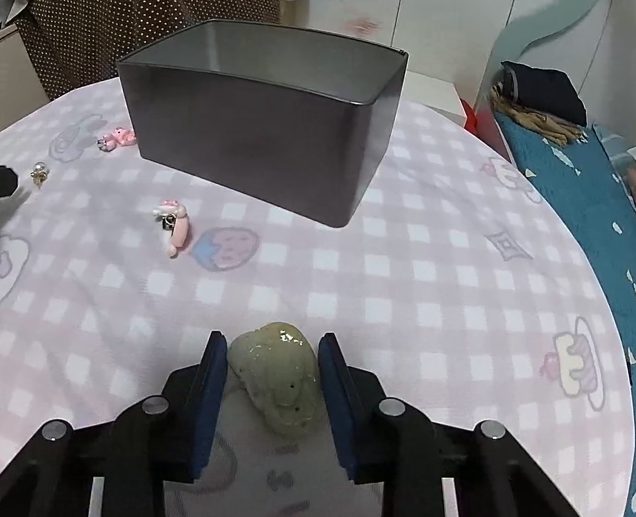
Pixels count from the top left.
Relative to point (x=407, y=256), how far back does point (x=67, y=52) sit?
0.361 m

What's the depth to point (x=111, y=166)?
0.188 m

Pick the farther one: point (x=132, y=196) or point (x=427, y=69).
Point (x=427, y=69)

